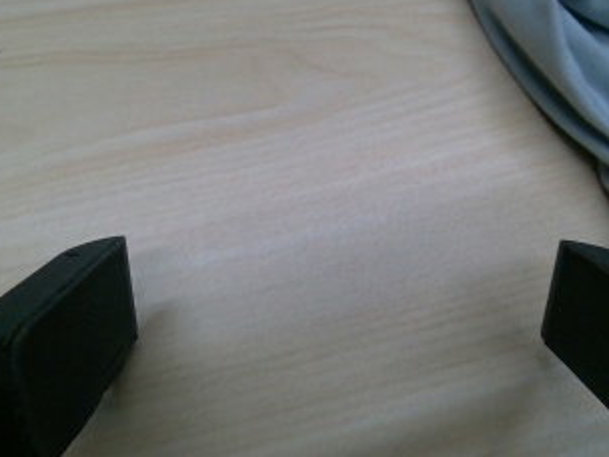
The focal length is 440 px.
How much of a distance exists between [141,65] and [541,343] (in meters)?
0.138

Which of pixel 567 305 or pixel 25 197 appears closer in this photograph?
pixel 567 305

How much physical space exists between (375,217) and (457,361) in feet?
0.132

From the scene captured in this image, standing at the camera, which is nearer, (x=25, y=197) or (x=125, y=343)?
(x=125, y=343)

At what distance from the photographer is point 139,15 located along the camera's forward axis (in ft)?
0.487

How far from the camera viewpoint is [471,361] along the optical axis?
0.099 m

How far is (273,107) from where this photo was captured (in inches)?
5.17

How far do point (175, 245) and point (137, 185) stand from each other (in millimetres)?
22

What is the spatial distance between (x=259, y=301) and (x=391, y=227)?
0.128 feet

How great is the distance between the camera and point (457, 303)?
0.105 m

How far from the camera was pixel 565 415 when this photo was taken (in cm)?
9.4

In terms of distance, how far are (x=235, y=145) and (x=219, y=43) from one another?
4.3 cm

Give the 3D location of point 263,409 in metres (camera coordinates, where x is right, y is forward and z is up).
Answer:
(-0.009, 0.092, -0.039)

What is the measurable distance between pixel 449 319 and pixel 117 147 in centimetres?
10.0

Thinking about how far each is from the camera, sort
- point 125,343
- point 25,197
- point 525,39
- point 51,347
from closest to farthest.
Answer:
point 51,347 < point 125,343 < point 25,197 < point 525,39

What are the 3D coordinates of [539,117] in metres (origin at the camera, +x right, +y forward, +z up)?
(0.072, 0.133, 0.034)

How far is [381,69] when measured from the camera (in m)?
0.140

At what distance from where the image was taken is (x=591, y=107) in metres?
0.119

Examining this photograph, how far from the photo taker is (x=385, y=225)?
11.4 cm

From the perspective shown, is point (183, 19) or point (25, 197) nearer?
point (25, 197)

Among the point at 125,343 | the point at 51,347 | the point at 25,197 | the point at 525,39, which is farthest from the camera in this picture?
the point at 525,39

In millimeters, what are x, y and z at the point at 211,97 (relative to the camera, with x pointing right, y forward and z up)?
(-28, 132, 40)

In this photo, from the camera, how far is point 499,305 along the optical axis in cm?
10.5
